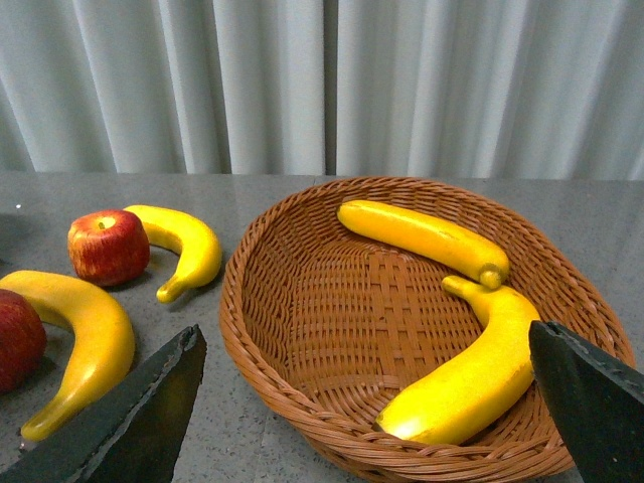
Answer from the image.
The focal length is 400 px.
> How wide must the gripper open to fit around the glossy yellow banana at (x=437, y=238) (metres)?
about 0.039 meters
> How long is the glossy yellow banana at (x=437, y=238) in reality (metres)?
about 0.173 meters
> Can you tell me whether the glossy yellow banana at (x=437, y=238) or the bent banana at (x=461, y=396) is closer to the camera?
the bent banana
